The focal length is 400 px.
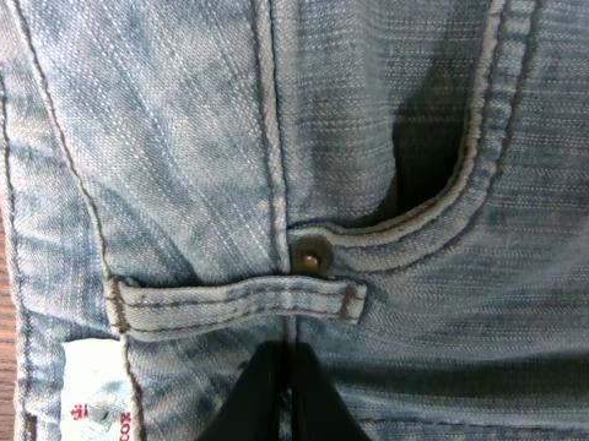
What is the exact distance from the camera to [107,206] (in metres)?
0.087

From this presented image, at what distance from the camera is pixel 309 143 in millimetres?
88

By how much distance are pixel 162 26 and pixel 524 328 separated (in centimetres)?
11.6

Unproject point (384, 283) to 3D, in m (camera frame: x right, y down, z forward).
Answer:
(0.022, 0.015, 0.097)

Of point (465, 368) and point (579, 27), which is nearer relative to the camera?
point (579, 27)

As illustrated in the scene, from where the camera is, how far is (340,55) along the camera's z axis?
0.269 feet

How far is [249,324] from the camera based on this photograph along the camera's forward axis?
3.84 inches

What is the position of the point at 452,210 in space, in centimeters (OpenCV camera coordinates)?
(3.7, -0.2, 9.4)

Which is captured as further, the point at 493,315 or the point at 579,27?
the point at 493,315

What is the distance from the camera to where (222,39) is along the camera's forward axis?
80 mm

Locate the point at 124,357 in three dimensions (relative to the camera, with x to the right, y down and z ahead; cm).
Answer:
(-4.2, 3.4, 9.6)

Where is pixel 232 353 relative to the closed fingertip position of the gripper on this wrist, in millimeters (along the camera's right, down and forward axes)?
(-13, 0, 5)

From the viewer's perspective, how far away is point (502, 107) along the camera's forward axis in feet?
0.294

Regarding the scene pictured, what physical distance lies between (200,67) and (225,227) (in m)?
0.035

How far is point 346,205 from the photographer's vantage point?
0.302ft

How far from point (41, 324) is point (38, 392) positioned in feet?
0.062

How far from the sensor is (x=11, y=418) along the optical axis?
0.320ft

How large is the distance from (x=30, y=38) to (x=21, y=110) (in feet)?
0.046

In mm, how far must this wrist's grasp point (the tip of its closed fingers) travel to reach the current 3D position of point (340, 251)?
30

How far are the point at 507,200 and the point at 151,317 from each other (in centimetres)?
8.9

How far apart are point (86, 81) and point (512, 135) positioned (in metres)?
0.094

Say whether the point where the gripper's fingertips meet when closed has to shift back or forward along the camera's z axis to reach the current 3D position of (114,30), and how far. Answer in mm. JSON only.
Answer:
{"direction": "back", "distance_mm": 17}

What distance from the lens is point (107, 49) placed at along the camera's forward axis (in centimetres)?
8.0

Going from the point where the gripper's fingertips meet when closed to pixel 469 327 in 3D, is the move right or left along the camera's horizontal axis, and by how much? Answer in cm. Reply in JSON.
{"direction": "right", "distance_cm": 4.9}
